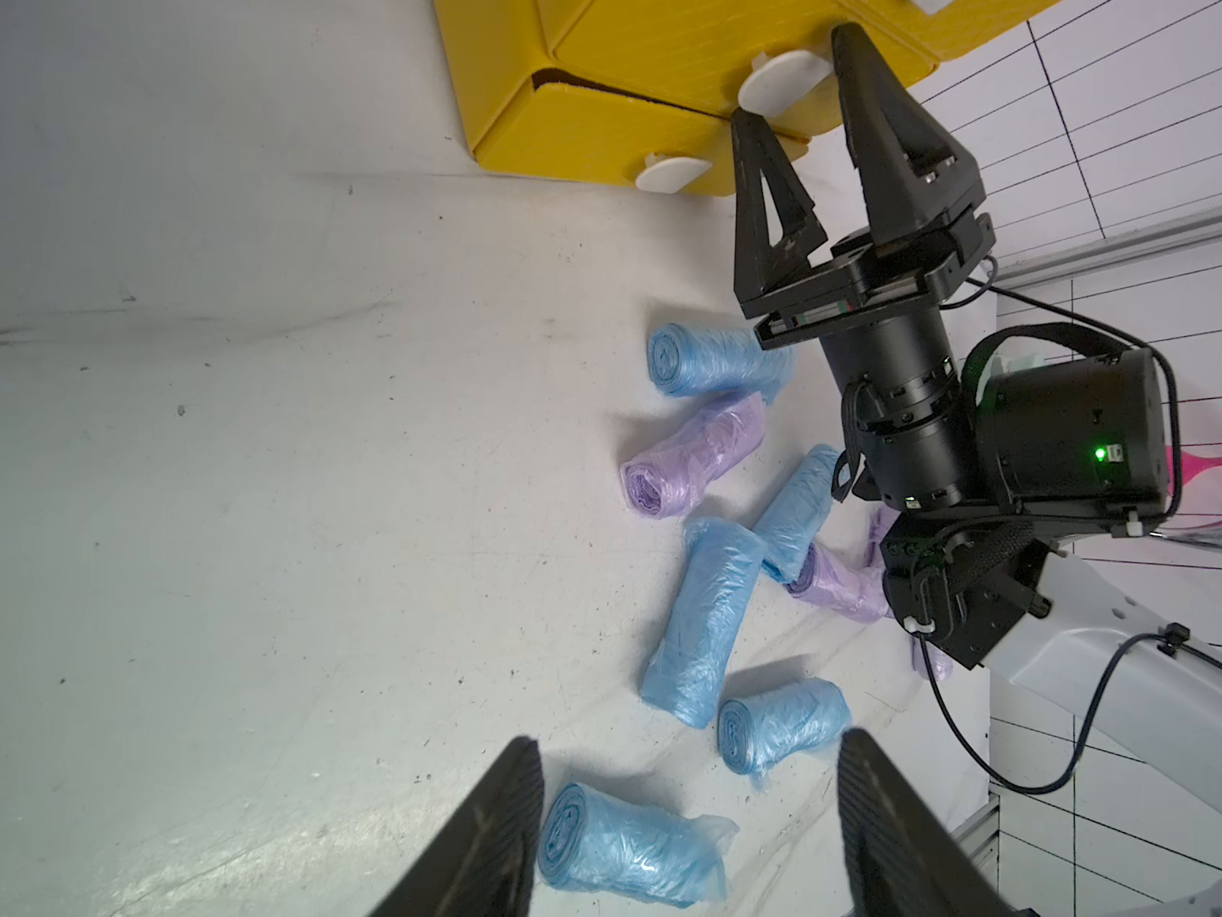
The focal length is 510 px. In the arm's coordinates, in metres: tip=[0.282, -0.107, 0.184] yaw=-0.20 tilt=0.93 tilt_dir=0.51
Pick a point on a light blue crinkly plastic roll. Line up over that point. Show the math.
Light blue crinkly plastic roll: at (793, 717)
Spot straight below the gripper: (390, 615)
Gap right in the picture ≈ 0.238 m
Gap up in the picture ≈ -0.093 m
Picture right, in the arm's axes = (cos(yaw), sin(yaw)) = (cos(-0.20), sin(-0.20)) = (0.980, -0.199)
Picture up, in the arm's axes = (-sin(yaw), cos(yaw)) = (0.199, 0.980)
Move = gap right × picture right + gap up × picture up = 0.238 × (0.980, -0.199) + (-0.093) × (0.199, 0.980) = (0.215, -0.139) m
New position = tip + move = (0.282, -0.107) + (0.215, -0.139) = (0.497, -0.246) m
Distance to move = √(0.215² + (-0.139)²) = 0.256 m
Lined up before moving (within 0.02 m)? 0.256 ≥ 0.02, so no
